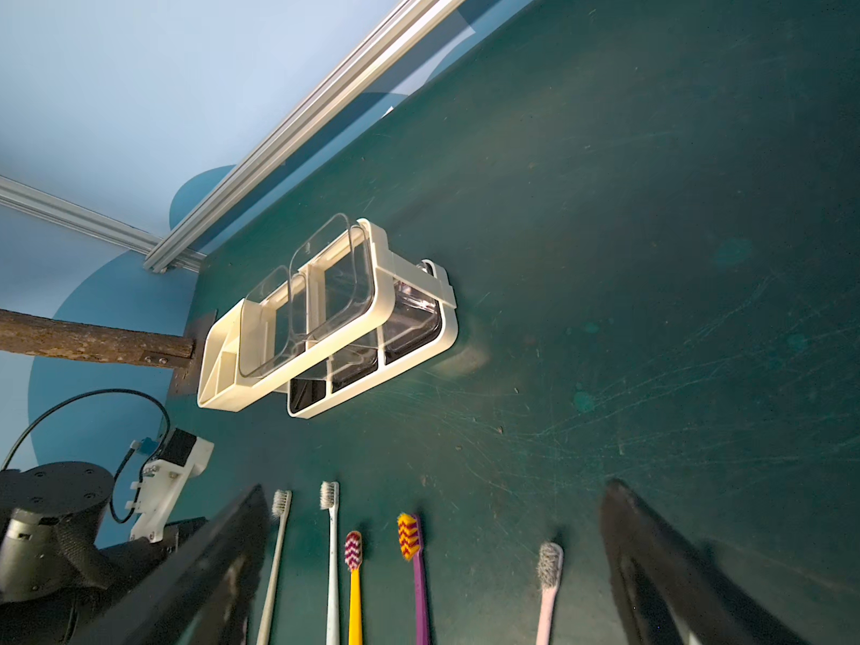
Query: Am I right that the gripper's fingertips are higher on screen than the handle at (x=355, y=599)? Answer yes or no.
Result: Yes
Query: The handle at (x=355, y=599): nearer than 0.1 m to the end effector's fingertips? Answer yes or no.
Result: No
